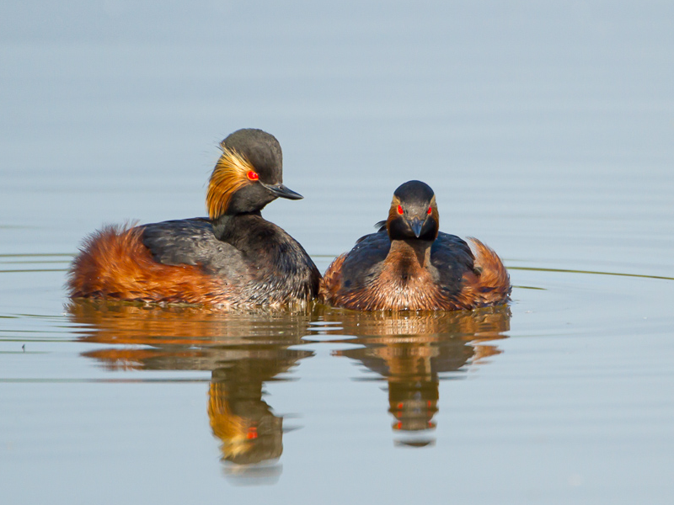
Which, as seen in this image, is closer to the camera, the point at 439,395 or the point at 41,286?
the point at 439,395

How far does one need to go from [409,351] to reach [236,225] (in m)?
2.66

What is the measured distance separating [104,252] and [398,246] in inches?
103

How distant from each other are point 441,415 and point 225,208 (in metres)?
4.29

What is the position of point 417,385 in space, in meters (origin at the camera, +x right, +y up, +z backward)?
(0.53, -0.88, -8.95)

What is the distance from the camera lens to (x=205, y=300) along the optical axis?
1171 centimetres

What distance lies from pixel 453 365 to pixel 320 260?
4354 millimetres

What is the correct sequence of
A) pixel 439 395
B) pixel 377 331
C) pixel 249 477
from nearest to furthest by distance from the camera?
1. pixel 249 477
2. pixel 439 395
3. pixel 377 331

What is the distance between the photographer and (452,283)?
38.5 feet

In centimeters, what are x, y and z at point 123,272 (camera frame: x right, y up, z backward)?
(-187, -17, -1185)

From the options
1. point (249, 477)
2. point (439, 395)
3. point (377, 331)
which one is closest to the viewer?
point (249, 477)

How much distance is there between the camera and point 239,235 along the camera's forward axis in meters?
12.0

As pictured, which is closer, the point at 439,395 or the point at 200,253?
the point at 439,395

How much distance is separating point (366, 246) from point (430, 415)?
4.19m

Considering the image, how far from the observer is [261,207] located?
1213cm

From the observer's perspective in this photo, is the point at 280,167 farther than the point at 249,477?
Yes

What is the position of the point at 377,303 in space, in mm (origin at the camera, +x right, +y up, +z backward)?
(349, -435, -11609)

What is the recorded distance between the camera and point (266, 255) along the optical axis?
11.9 meters

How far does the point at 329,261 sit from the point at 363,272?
74.3 inches

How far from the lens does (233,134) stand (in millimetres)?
11904

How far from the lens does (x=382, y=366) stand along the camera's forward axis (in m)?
9.48

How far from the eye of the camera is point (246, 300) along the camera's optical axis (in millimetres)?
11735

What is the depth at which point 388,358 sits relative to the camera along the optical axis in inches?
383
